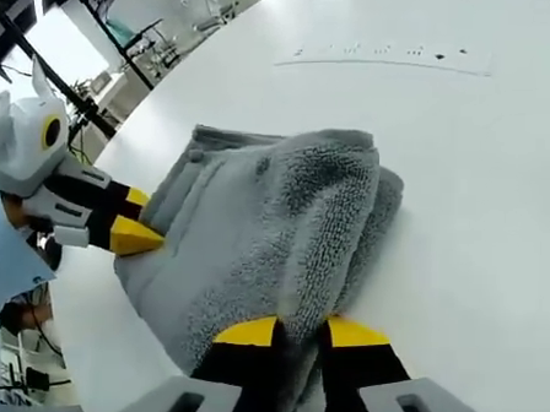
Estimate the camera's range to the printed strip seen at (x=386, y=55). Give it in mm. Approximately 240 mm
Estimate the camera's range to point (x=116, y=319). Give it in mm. Approximately 224 mm
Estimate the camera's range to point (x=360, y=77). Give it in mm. Approximately 237 mm
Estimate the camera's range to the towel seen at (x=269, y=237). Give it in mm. Approximately 126 mm
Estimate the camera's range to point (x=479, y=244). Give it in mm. Approximately 116 mm
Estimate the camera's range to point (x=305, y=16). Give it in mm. Approximately 420 mm
